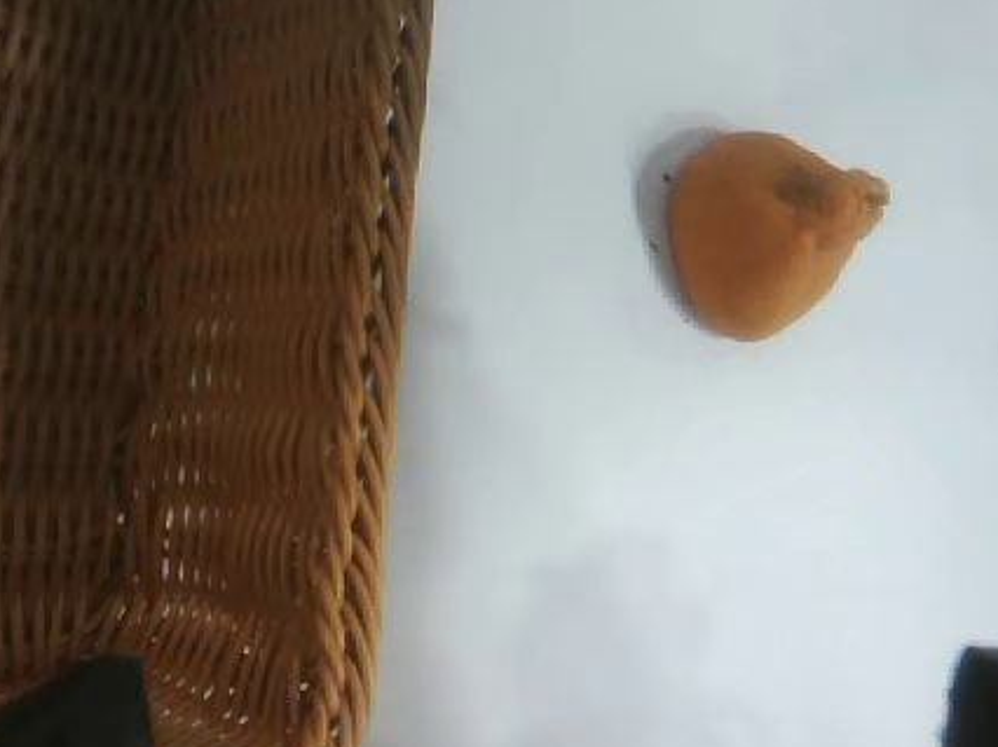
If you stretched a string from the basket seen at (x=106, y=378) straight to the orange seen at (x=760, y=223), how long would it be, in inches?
Roughly 9.8 inches
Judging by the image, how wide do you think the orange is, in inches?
Roughly 2.8 inches
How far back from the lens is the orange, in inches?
Roughly 17.8 inches
